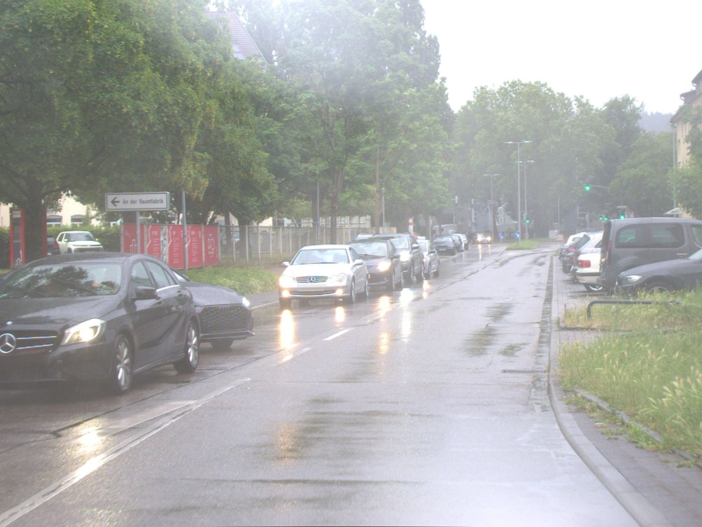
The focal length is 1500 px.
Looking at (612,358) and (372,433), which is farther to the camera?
(612,358)

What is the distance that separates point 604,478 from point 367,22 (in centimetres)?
4599

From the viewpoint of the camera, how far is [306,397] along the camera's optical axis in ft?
48.2

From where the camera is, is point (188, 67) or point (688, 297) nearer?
point (688, 297)

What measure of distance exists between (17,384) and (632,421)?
583 centimetres

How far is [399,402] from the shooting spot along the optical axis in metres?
14.2

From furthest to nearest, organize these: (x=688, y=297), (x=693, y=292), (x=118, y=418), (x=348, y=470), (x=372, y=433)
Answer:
(x=693, y=292) > (x=688, y=297) > (x=118, y=418) > (x=372, y=433) > (x=348, y=470)

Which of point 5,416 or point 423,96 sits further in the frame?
point 423,96

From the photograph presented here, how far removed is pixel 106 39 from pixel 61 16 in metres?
1.68

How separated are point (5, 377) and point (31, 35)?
59.2 ft

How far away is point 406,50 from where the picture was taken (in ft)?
176

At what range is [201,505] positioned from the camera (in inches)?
348

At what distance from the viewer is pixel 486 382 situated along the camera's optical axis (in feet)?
54.1

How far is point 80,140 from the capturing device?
32.7 m

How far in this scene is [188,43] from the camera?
3711 cm

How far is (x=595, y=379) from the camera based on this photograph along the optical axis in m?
14.6

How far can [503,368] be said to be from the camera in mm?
18258

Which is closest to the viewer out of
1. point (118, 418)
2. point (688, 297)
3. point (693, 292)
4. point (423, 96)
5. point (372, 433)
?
point (372, 433)

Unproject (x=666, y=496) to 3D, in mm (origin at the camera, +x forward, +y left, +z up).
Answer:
(8924, -1867, -1370)

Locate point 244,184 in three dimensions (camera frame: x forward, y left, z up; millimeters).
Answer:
(53664, 3818, 2803)

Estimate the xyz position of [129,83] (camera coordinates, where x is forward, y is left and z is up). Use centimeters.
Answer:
(3381, 499, 404)

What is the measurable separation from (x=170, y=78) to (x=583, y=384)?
840 inches

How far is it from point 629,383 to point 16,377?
5704mm
